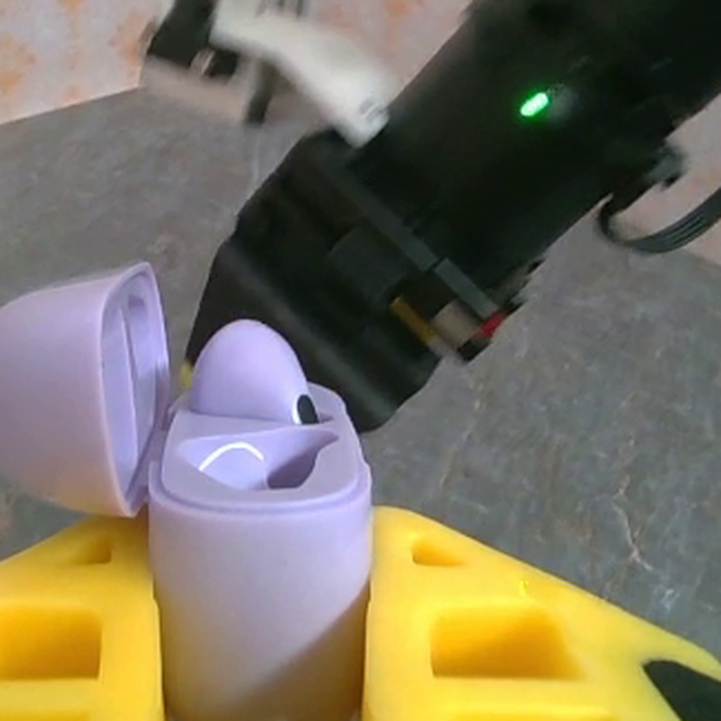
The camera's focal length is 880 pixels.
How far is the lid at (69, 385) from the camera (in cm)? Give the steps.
Real size ≈ 2.0 cm
Endpoints: (53, 285), (89, 510)
Size in the image = √((89 - 53)² + (510 - 285)²) = 228 px
Distance = focal length · real size / size in the image = 880 · 2.0 / 228 = 7.7 cm
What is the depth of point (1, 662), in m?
0.067
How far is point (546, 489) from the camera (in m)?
0.460
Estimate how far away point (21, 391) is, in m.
0.073
